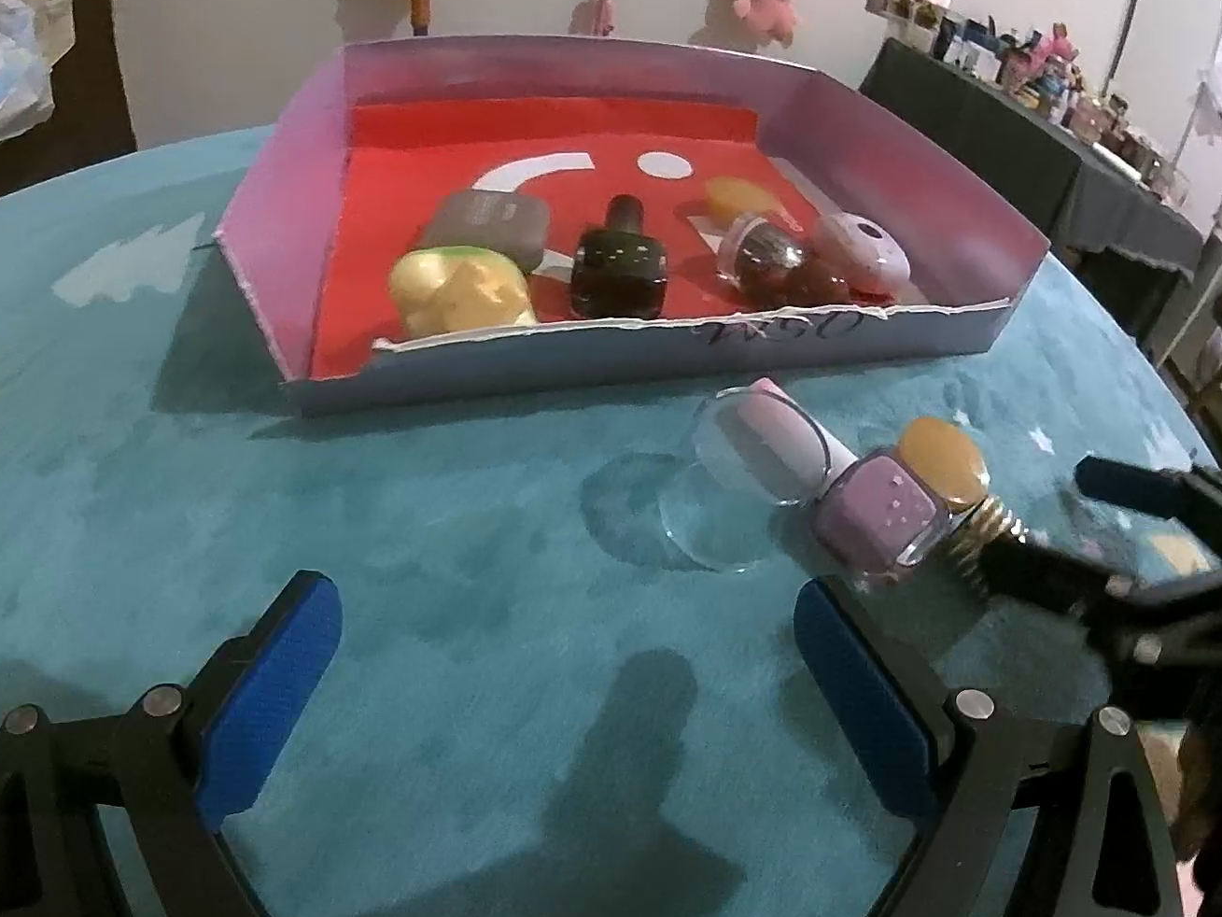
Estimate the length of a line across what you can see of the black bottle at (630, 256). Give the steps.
Actual size ~ 3.4 cm
Edge pixels: (575, 256), (666, 256)
Size in the image = 666 - 575 = 91 px
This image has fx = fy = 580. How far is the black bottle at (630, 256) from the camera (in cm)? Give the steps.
Distance = focal length * actual size / size in the image = 580 * 3.4 / 91 = 21.7 cm
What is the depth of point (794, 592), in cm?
14.6
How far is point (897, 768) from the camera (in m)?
0.061
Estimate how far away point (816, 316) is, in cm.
16.7
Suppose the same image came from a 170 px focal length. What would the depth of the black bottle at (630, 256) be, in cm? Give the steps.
Distance = focal length * actual size / size in the image = 170 * 3.4 / 91 = 6.4 cm
